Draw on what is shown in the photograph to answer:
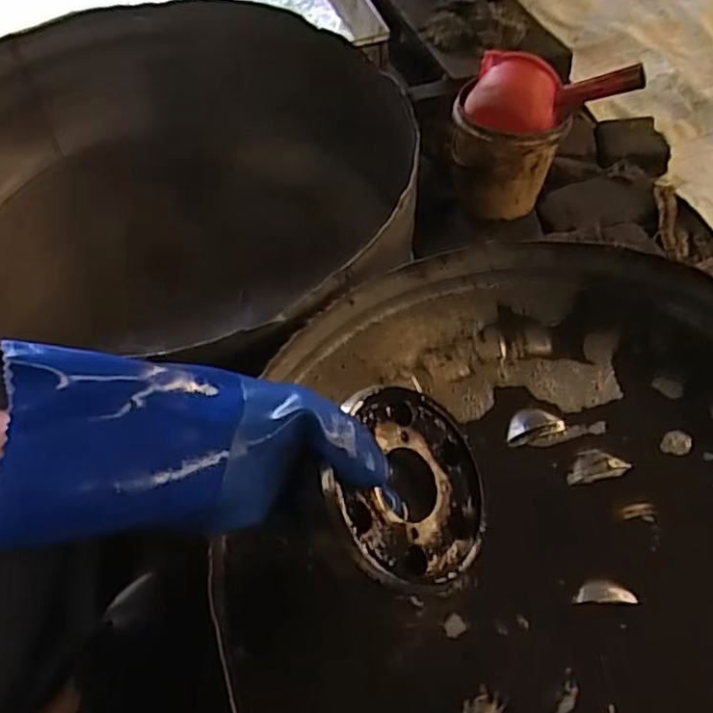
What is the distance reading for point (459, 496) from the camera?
448 mm

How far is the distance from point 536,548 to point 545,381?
16.3cm

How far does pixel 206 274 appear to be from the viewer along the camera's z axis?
38.21 inches

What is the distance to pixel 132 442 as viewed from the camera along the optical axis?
1.140 feet

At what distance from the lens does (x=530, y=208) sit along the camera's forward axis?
1.14m

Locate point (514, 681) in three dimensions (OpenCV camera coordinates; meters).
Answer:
(0.111, 0.228, 0.470)

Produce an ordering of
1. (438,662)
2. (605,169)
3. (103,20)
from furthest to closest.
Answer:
(605,169) > (103,20) > (438,662)

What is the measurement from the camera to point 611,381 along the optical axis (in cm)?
62.0

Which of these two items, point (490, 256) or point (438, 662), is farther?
point (490, 256)

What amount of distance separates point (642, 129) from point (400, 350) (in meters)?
0.88

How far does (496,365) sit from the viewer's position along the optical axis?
63.0 cm

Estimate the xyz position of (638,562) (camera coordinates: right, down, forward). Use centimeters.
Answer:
(21.8, 15.9, 51.9)

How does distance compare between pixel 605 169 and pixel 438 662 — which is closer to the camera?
pixel 438 662

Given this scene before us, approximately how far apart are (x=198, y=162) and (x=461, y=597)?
2.486 ft

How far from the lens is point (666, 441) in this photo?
578 millimetres

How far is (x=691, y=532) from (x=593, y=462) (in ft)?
0.29

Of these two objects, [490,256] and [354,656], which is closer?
[354,656]

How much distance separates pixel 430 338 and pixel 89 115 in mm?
647

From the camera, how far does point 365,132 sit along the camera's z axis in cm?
92.2

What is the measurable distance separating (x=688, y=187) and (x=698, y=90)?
0.916 feet

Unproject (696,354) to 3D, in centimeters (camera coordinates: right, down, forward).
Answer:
(31.9, -0.2, 63.3)

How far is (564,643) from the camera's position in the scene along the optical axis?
0.48 meters

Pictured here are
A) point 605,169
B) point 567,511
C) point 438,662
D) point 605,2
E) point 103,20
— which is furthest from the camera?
point 605,2
